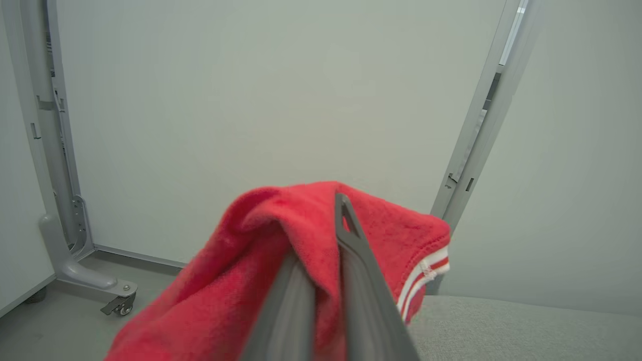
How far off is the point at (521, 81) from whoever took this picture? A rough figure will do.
approximately 51 cm
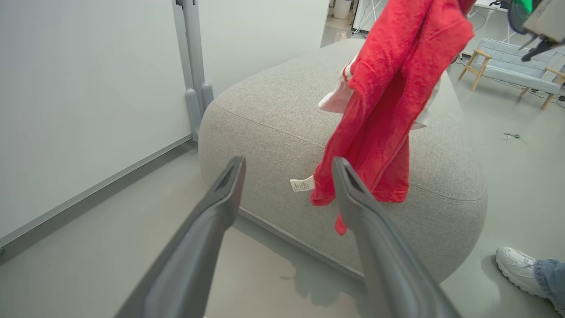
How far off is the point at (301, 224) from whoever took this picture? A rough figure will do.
approximately 41 cm
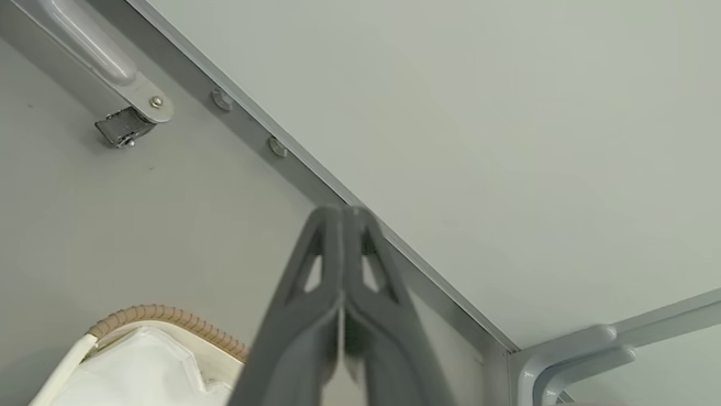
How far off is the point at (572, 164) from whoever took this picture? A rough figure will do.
approximately 70 cm
